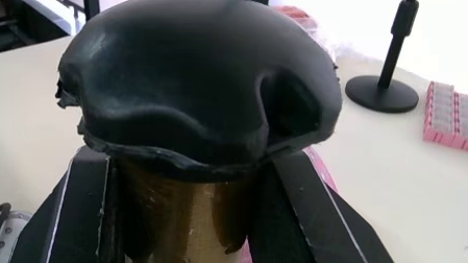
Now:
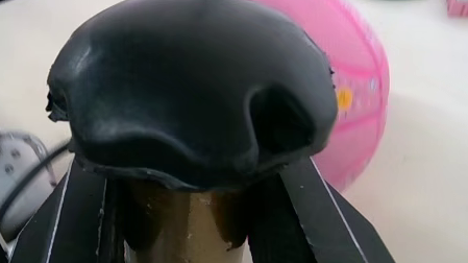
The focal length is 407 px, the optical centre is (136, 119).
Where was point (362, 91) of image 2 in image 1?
hidden
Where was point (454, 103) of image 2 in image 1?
[411, 231]
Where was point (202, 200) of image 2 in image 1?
on the gripper
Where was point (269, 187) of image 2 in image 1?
on the gripper
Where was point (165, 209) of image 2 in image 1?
on the gripper
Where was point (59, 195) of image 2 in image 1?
on the gripper
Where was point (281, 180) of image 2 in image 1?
on the gripper
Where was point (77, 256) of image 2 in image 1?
on the gripper
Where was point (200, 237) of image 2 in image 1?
on the gripper
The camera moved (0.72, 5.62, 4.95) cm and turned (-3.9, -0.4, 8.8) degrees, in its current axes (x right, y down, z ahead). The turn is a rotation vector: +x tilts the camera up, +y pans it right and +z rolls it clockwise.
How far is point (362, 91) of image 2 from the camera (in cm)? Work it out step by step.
Match in image 1: hidden, so can't triangulate
Depth ≈ 22.9 cm
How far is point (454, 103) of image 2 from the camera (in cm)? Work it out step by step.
Match in image 1: (411, 231)
Lens distortion: too large to triangulate
Depth ≈ 36.0 cm
